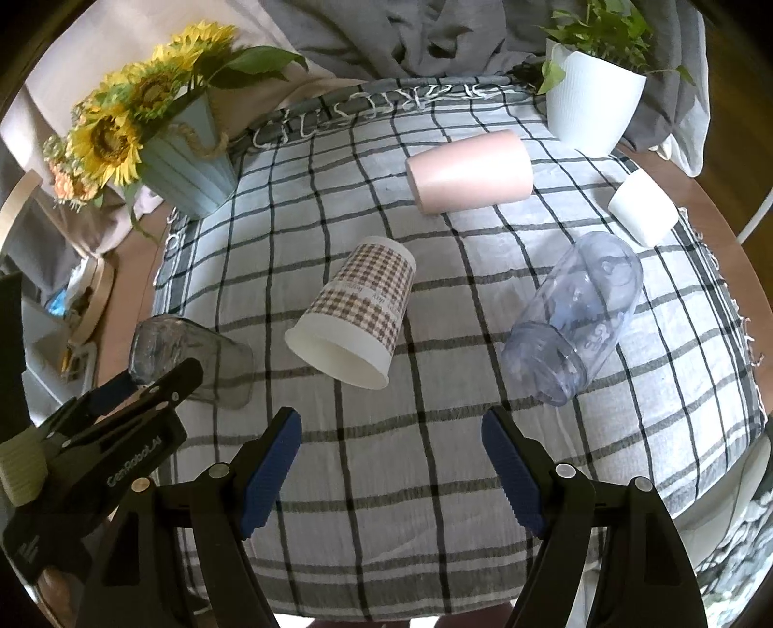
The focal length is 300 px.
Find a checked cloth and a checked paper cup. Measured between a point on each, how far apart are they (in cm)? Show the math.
Checked cloth: pixel (435, 435), depth ≈ 19.4 cm
Checked paper cup: pixel (357, 314), depth ≈ 16.9 cm
Offset in the image plane ≈ 9.4 cm
Depth offset = 19.4 − 16.9 = 2.5 cm
Distance = √(offset in the image plane² + depth offset²) = √(9.4² + 2.5²) = 9.7 cm
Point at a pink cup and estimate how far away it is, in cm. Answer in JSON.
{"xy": [468, 172], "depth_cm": 22.0}
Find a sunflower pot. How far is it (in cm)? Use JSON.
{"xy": [188, 169], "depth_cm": 26.1}
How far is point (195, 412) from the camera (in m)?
0.226
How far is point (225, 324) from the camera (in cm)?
25.6
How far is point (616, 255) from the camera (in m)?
0.155
